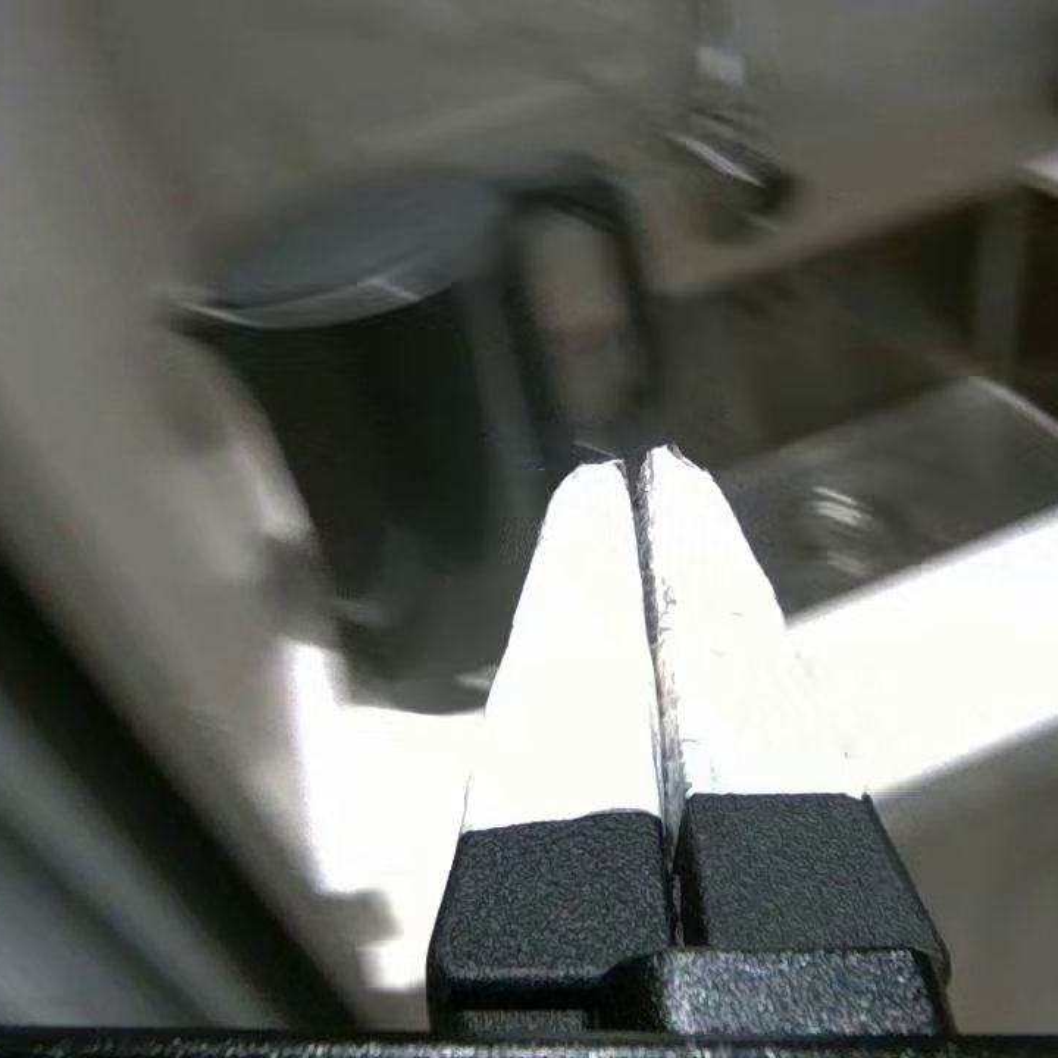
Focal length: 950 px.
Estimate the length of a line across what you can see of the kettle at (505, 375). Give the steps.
Actual size ≈ 18.7 cm
Edges: (295, 483), (650, 302)
Size in pixels = √((650 - 295)² + (483 - 302)²) = 398 px
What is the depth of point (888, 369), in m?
0.885
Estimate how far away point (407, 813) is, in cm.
42.7
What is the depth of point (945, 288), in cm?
85.4
